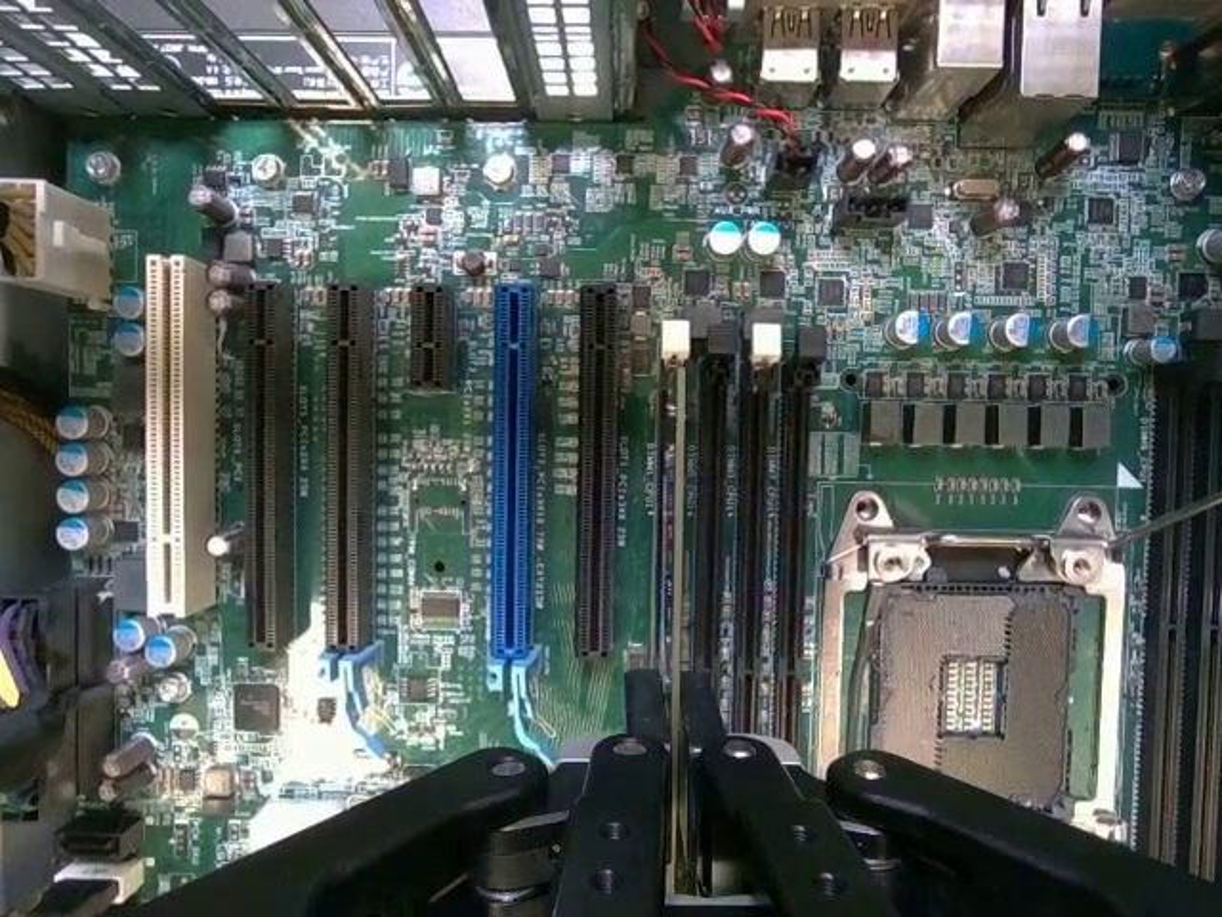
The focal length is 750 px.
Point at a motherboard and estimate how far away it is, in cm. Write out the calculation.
Location: (554, 409)
Opposite edges: (104, 508), (1148, 475)
Size in the image = √((1148 − 104)² + (508 − 475)²) = 1045 px
Real size ≈ 26.4 cm
Distance = focal length × real size / size in the image = 750 × 26.4 / 1045 = 18.9 cm
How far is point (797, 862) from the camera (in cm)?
7.8
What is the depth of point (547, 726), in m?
0.192
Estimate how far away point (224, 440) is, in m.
0.190
